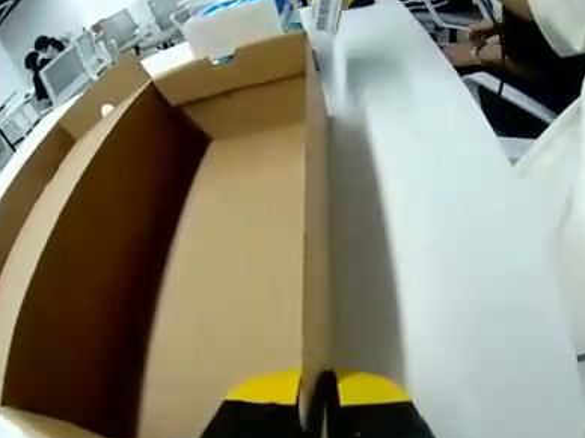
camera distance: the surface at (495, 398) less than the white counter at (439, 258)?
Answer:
yes
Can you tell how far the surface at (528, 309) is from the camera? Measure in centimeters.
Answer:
14.4 cm, roughly.
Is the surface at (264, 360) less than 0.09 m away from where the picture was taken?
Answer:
no
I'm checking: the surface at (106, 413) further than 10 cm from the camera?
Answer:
yes
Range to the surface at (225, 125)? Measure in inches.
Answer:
It's roughly 12.1 in from the lens.
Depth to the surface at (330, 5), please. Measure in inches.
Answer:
About 9.4 in from the camera.
